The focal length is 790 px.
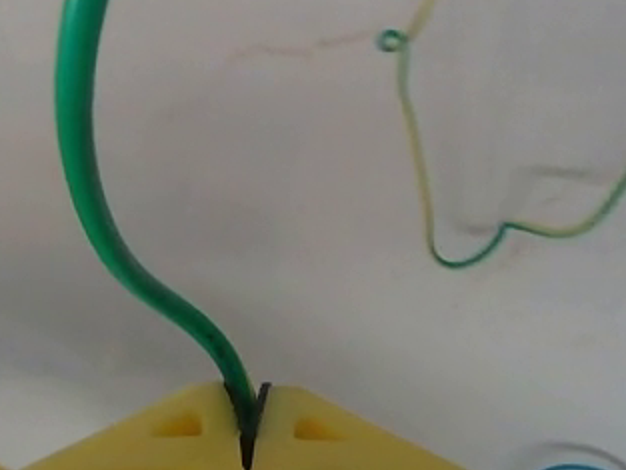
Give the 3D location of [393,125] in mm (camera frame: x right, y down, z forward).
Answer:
(31, -44, 315)

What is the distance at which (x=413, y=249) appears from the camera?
1.005 ft

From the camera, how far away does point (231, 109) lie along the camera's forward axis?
1.190 feet

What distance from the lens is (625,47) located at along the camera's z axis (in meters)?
0.269

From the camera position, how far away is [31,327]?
1.409ft

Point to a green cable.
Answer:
(77, 11)

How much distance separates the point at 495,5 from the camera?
29.5 cm

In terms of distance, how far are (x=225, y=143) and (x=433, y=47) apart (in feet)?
0.355

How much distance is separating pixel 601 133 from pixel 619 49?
2.9 centimetres

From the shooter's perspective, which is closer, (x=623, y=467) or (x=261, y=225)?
(x=623, y=467)

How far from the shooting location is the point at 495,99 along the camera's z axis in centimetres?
29.3

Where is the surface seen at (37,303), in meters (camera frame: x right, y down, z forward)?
(-0.153, 0.038, 0.428)

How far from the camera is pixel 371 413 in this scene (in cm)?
31.1

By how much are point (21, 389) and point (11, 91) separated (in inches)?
6.97

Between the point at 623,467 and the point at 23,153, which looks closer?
the point at 623,467

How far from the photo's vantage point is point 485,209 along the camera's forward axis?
11.49 inches

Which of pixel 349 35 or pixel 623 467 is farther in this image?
pixel 349 35
